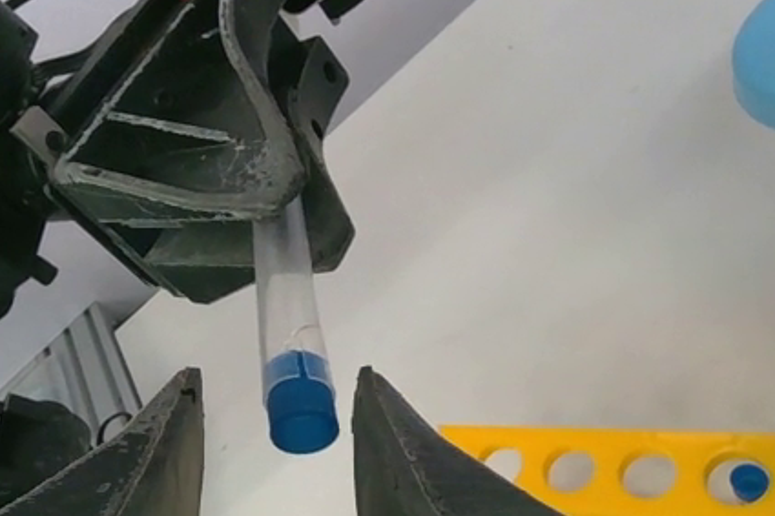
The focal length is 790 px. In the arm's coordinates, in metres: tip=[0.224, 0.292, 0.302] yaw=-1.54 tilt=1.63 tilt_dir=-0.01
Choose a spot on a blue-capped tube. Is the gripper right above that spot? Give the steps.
Blue-capped tube: pixel (294, 360)
Spot straight below the gripper: (279, 386)
Gap right in the image ≈ 0.006 m
Gap up in the image ≈ 0.002 m
Image right, in the arm's axes = (cos(yaw), sin(yaw)) = (cos(-1.54), sin(-1.54)) = (0.031, -1.000)
Image up, in the arm's axes = (-sin(yaw), cos(yaw)) = (1.000, 0.031)
Move = gap right × image right + gap up × image up = 0.006 × (0.031, -1.000) + 0.002 × (1.000, 0.031) = (0.002, -0.006) m
Target = tip + move = (0.224, 0.292) + (0.002, -0.006) = (0.226, 0.286) m
Distance to move = √(0.002² + (-0.006)²) = 0.006 m
Lined up (within 0.02 m)? 0.006 < 0.02, so yes
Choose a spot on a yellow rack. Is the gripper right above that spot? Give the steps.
Yellow rack: pixel (642, 484)
Spot straight below the gripper: (279, 386)
Gap right in the image ≈ 0.025 m
Gap up in the image ≈ 0.075 m (as if seen from straight overhead; perspective puts the point's pixel below the landing spot)
Image right, in the arm's axes = (cos(yaw), sin(yaw)) = (cos(-1.54), sin(-1.54)) = (0.031, -1.000)
Image up, in the arm's axes = (-sin(yaw), cos(yaw)) = (1.000, 0.031)
Move = gap right × image right + gap up × image up = 0.025 × (0.031, -1.000) + 0.075 × (1.000, 0.031) = (0.076, -0.023) m
Target = tip + move = (0.224, 0.292) + (0.076, -0.023) = (0.300, 0.269) m
Distance to move = √(0.076² + (-0.023)²) = 0.079 m
Lined up (within 0.02 m)? 0.079 ≥ 0.02, so no
